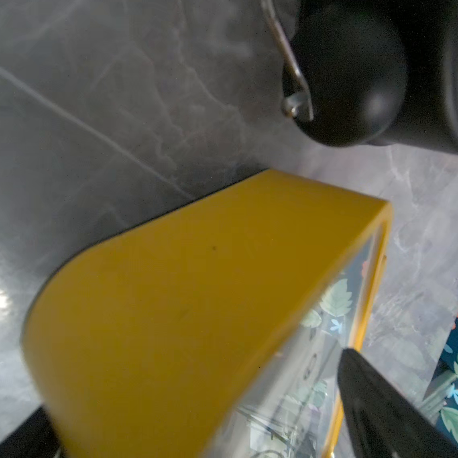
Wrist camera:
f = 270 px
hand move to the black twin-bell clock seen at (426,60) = 0.049 meters to the right, 0.089 meters up, 0.011 meters forward.
